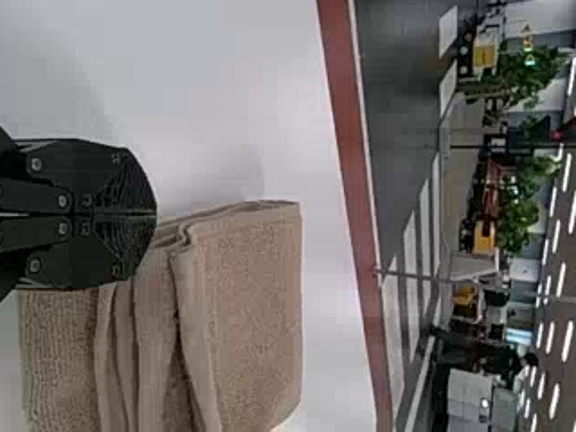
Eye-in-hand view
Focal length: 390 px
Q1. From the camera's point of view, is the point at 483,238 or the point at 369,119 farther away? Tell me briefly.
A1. I think the point at 483,238.

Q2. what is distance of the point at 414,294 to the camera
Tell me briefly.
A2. About 17.8 feet from the camera.

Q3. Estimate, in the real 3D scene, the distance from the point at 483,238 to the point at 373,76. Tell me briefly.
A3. 20.6 feet or so.

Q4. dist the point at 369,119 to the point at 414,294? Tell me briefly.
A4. Best guess: 9.9 feet.

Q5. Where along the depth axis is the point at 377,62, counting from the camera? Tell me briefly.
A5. Roughly 11.1 feet from the viewpoint.

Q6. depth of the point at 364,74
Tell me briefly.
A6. That's 10.3 feet.

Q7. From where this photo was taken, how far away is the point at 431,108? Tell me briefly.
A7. The camera is 18.6 feet from the point at 431,108.

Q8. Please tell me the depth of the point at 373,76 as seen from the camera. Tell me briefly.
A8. Close to 10.9 feet.

